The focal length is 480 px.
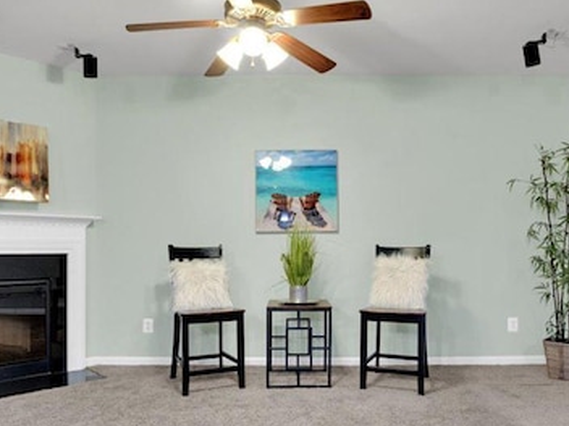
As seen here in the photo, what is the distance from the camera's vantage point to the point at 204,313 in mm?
3269

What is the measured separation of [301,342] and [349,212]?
3.81ft

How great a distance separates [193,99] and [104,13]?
112 cm

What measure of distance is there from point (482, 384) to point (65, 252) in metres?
3.31

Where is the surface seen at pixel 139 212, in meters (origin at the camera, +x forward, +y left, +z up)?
(4.11, 1.21, -0.01)

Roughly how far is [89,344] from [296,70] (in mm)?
2822

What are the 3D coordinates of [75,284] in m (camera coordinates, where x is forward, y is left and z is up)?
(3.87, 1.67, -0.59)

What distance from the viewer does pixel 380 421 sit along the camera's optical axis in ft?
8.48

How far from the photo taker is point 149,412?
110 inches

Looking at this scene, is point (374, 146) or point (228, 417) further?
point (374, 146)

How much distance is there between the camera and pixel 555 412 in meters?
2.71

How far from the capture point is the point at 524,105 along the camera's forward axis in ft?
13.5

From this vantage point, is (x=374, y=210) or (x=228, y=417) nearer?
(x=228, y=417)

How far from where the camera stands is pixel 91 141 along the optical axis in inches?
163

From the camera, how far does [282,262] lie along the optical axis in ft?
13.0

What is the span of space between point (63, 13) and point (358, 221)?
253 cm

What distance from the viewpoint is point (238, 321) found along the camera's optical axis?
334 cm

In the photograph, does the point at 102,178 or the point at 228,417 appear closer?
the point at 228,417

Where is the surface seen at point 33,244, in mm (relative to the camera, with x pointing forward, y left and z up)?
(3729, 1907, -255)

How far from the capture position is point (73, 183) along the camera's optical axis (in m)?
4.02

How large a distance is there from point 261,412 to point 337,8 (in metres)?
2.20
